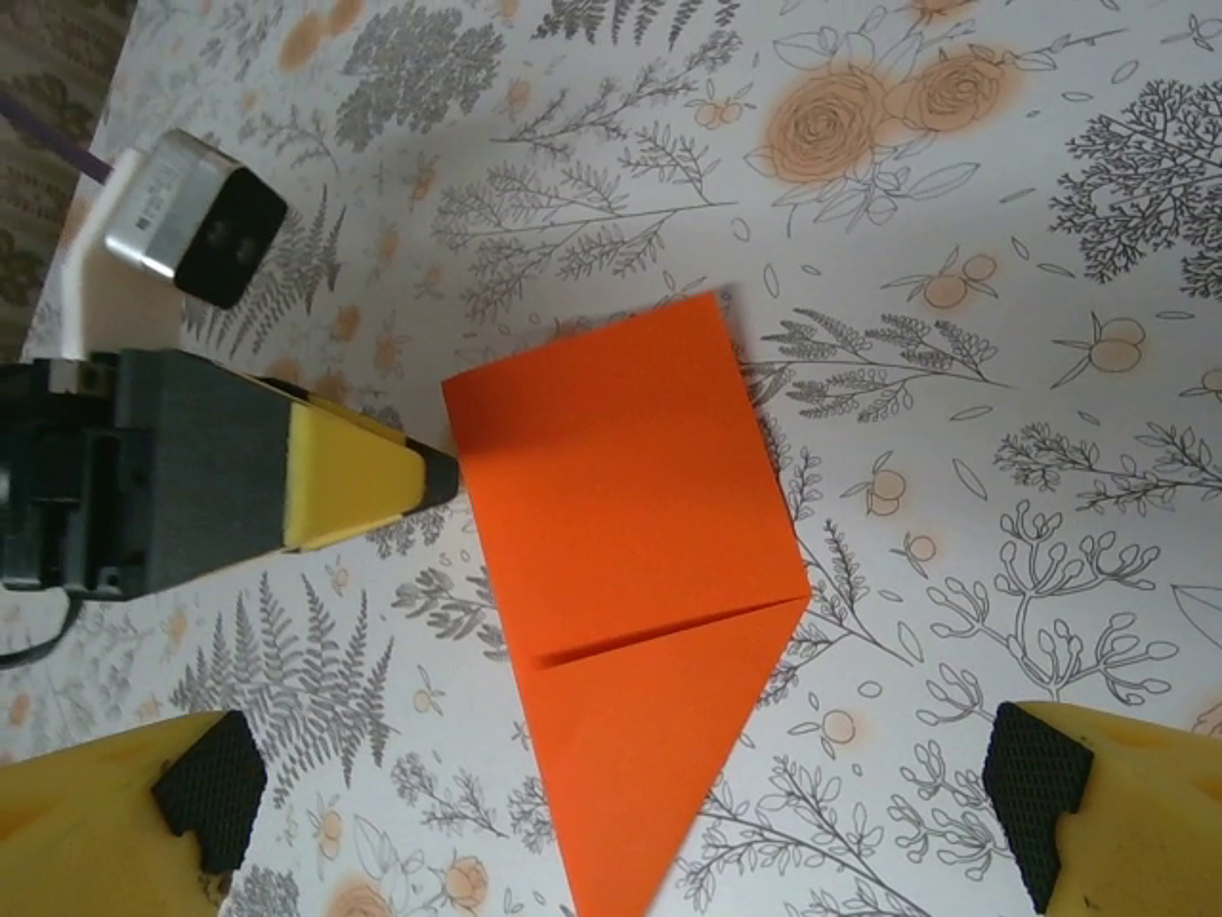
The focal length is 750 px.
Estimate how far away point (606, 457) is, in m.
0.256
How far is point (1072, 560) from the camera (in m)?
0.188
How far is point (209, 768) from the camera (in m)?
0.082
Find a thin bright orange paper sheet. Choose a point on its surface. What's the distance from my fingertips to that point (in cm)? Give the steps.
Where the fingertips would meet: pixel (626, 742), depth ≈ 9.3 cm
Thin bright orange paper sheet: pixel (646, 568), depth ≈ 24.3 cm
Ahead = object depth - fingertip depth = 24.3 - 9.3 = 15.0 cm
Right of the fingertips ≈ 0.8 cm
Down from the fingertips ≈ 0.0 cm
Distance = sqrt(ahead^2 + right^2 + down^2) = sqrt(15.0^2 + 0.8^2 + 0.0^2) = 15.0 cm
